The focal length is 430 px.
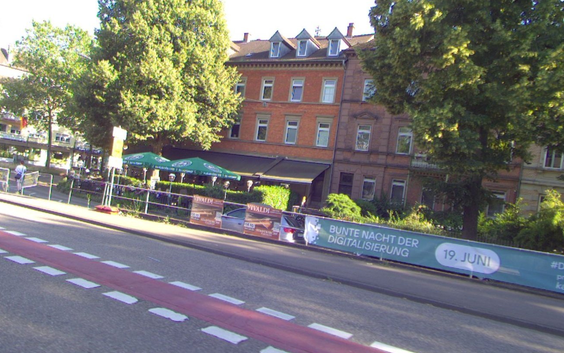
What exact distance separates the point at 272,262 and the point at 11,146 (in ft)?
239

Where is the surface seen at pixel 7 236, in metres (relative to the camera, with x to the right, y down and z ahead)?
(-5.31, 1.11, 7.87)

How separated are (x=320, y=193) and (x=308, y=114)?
20.6 feet

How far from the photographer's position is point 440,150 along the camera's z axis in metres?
13.3

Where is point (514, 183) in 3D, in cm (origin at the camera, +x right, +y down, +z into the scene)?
(1491, 48, 2879)

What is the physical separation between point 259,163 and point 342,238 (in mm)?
24720

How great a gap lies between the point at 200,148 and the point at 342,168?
1162cm

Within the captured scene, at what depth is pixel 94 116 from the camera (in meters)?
31.3

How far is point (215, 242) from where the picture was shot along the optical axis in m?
11.0

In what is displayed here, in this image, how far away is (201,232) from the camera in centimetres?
1246

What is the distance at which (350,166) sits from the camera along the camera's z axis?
109 ft

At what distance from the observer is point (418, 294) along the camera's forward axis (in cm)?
794

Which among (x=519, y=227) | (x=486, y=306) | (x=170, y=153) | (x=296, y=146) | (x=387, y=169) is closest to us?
(x=486, y=306)

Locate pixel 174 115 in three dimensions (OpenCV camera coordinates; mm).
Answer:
(-7871, -4299, 30775)

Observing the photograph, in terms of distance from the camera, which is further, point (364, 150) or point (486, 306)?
point (364, 150)

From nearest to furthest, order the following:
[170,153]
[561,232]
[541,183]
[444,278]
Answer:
[444,278], [561,232], [541,183], [170,153]

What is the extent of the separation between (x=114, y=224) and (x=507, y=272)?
9.79 meters

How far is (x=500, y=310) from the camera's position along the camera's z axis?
7478 mm

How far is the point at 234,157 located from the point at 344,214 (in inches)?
542

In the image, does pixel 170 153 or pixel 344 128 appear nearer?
pixel 344 128

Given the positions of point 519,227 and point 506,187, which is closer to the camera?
point 519,227

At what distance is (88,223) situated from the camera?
11.8 metres

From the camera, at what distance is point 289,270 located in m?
8.83
